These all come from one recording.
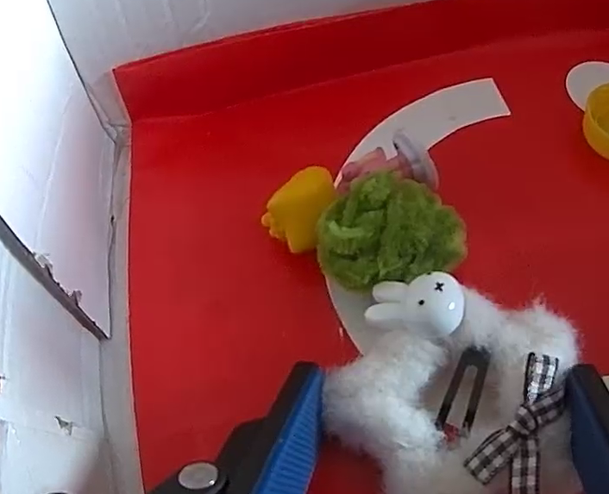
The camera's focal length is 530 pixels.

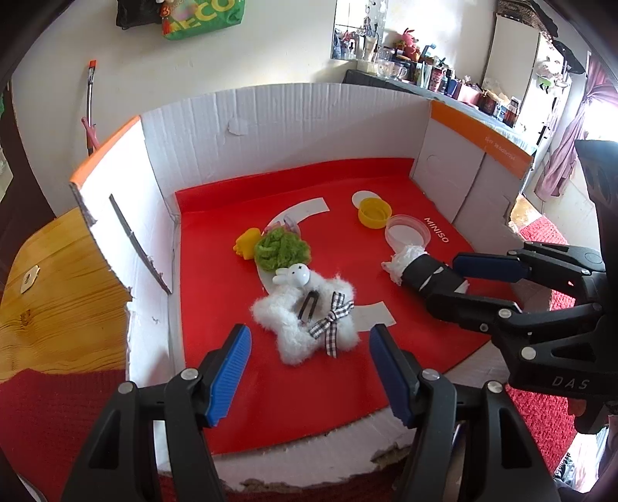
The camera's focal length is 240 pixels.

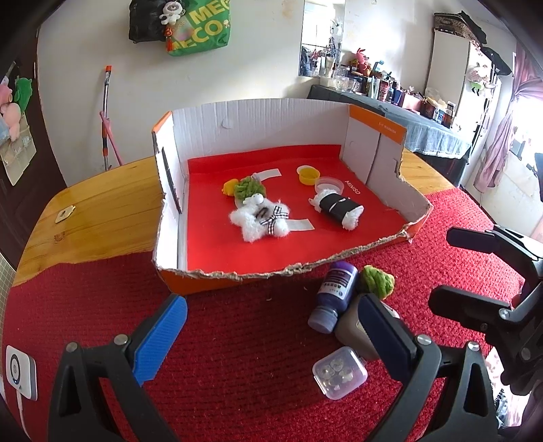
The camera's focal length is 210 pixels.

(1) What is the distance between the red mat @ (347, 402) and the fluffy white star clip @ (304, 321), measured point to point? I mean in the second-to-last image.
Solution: approx. 5.2 cm
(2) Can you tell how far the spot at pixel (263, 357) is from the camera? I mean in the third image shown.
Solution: approx. 13.5 cm
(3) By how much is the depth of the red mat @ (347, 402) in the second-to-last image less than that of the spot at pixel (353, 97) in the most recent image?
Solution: 73.5 cm
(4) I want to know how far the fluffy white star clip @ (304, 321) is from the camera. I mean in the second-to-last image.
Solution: approx. 13.1 cm
